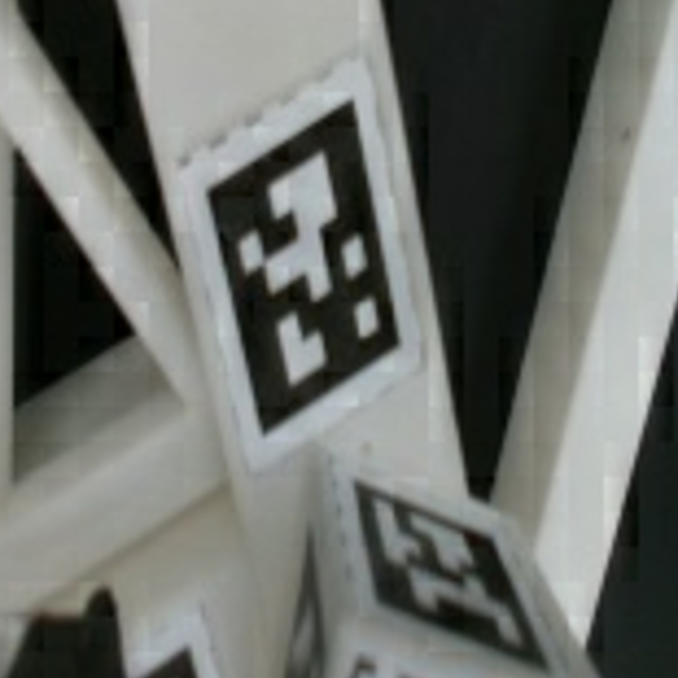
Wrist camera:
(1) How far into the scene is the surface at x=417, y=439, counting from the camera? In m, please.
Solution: 0.10
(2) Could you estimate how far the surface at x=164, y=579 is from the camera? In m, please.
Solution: 0.10
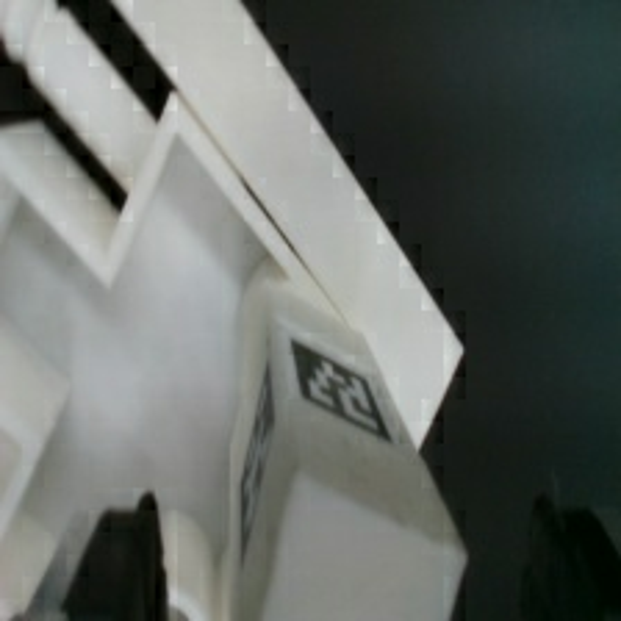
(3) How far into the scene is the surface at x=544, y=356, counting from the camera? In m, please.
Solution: 0.18
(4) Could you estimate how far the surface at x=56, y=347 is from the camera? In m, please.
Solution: 0.15
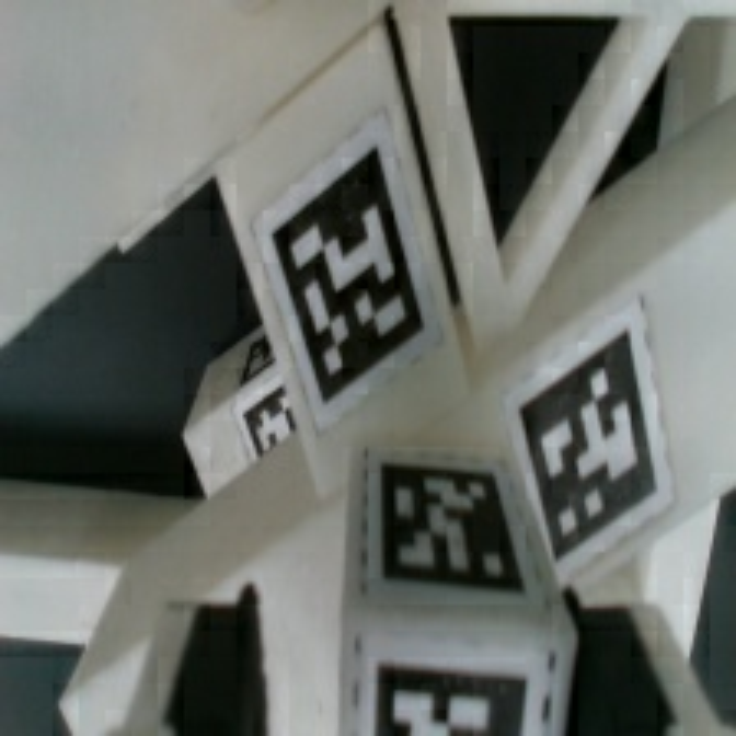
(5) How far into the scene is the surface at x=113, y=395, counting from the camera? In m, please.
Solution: 0.20
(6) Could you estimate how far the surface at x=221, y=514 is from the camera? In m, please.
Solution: 0.12
